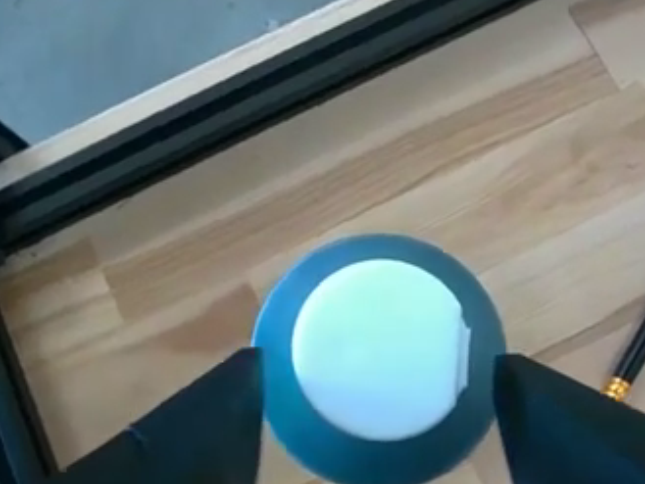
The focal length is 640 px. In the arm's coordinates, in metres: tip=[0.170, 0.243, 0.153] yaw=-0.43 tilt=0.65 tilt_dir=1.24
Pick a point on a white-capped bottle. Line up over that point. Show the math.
White-capped bottle: pixel (379, 361)
Going straight down, the gripper lands at: (382, 377)
Offset right in the picture ≈ 0.000 m
Offset up in the picture ≈ 0.001 m
Picture right, in the arm's axes = (cos(yaw), sin(yaw)) = (cos(-0.43), sin(-0.43)) = (0.909, -0.417)
Picture up, in the arm's axes = (-sin(yaw), cos(yaw)) = (0.417, 0.909)
Move = offset right × picture right + offset up × picture up = 0.000 × (0.909, -0.417) + 0.001 × (0.417, 0.909) = (0.000, 0.001) m
Goal = tip + move = (0.170, 0.243) + (0.000, 0.001) = (0.170, 0.244) m
Distance to move = √(0.000² + 0.001²) = 0.001 m
Lined up before the move (within 0.02 m)? 0.001 < 0.02, so yes
